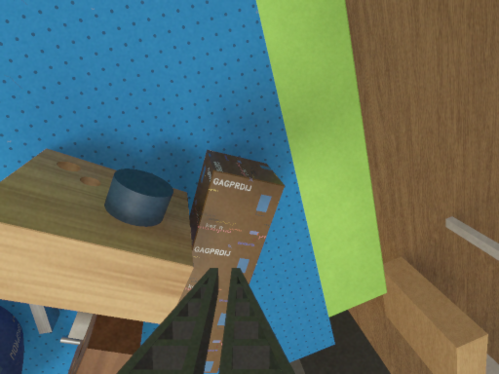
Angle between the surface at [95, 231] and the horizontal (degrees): 90
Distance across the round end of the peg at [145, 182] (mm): 39
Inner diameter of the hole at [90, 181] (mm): 14
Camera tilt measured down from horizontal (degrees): 64
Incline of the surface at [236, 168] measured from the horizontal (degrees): 90
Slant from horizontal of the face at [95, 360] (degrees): 0
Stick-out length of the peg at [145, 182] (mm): 22
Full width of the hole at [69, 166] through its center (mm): 16
